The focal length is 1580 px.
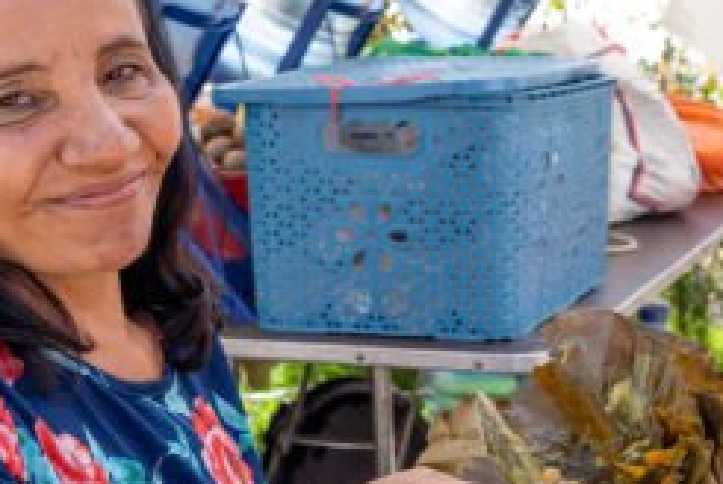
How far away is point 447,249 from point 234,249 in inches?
19.3

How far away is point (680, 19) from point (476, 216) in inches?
81.0

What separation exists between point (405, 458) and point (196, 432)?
2.55 meters

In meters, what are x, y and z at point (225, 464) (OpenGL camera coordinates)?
(-0.15, -0.24, -1.73)

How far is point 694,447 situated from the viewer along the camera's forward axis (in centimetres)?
127

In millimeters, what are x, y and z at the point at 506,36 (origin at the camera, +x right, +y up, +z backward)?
(412, 581, -4528)

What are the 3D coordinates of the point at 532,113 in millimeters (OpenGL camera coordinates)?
(296, 221, -2739)

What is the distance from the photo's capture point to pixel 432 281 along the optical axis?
274cm

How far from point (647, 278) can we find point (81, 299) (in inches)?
70.0

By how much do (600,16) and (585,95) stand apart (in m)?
3.62

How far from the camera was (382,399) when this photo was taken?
3.13 m

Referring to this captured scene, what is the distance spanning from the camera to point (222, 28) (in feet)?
9.90

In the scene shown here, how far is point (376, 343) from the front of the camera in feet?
9.11

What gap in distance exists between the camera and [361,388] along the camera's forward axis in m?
4.15

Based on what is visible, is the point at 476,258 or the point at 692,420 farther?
the point at 476,258

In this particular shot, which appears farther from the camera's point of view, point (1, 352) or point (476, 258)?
point (476, 258)

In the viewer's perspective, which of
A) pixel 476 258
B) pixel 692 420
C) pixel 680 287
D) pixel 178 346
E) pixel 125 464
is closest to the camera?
pixel 692 420

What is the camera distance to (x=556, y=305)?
2.93 m

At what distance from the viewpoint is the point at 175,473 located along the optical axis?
1599 mm

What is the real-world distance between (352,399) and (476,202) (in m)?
1.60

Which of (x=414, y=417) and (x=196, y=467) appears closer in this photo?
(x=196, y=467)

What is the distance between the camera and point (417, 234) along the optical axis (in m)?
2.73

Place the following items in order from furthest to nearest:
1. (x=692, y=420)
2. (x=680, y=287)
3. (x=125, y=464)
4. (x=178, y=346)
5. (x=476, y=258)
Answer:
(x=680, y=287) → (x=476, y=258) → (x=178, y=346) → (x=125, y=464) → (x=692, y=420)
